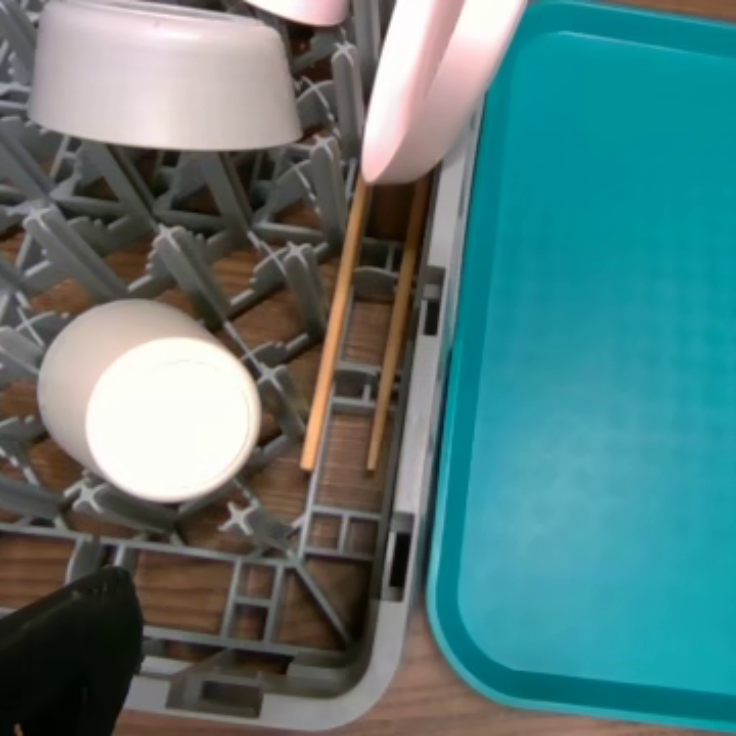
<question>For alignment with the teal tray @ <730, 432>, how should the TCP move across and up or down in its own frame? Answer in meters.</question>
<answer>Go 0.143 m to the right and 0.112 m down.</answer>
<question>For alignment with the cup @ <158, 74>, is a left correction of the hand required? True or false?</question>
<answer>True</answer>
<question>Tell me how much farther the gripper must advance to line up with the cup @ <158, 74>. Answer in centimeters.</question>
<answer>The cup @ <158, 74> is 21.0 cm ahead.</answer>
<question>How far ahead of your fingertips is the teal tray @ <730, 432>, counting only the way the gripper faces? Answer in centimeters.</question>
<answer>Still 23.1 cm.</answer>
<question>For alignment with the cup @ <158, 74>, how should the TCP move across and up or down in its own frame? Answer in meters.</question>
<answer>The sideways and vertical offset from the gripper's axis to the cup @ <158, 74> is 0.118 m to the left and 0.063 m up.</answer>
